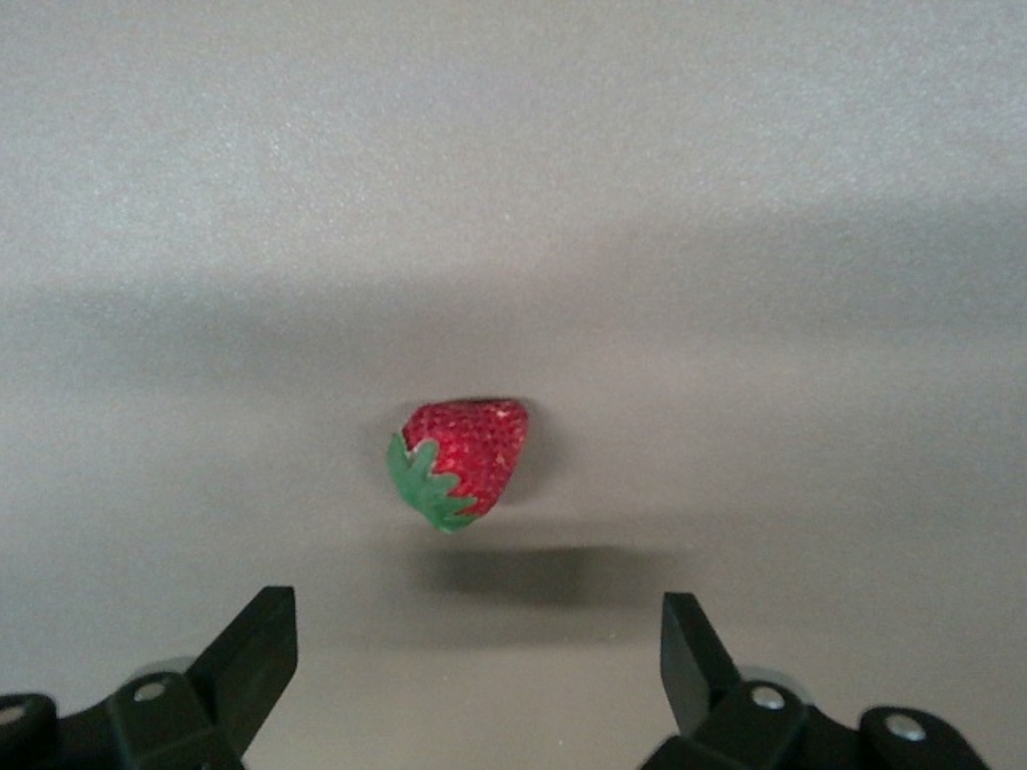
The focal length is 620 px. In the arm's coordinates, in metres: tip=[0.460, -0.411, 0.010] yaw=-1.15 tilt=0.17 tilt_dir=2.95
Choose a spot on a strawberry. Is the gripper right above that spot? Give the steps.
Strawberry: pixel (454, 453)
Going straight down, the gripper lands at: (488, 593)
Gap right in the picture ≈ -0.003 m
Gap up in the picture ≈ 0.050 m
Picture right, in the arm's axes = (cos(yaw), sin(yaw)) = (cos(-1.15), sin(-1.15)) = (0.408, -0.913)
Picture up, in the arm's axes = (-sin(yaw), cos(yaw)) = (0.913, 0.408)
Move = gap right · picture right + gap up · picture up = -0.003 · (0.408, -0.913) + 0.050 · (0.913, 0.408) = (0.044, 0.023) m
New position = tip + move = (0.460, -0.411) + (0.044, 0.023) = (0.504, -0.388) m
Length of the move = √(0.044² + 0.023²) = 0.050 m
Lined up (within 0.02 m)? 0.050 ≥ 0.02, so no
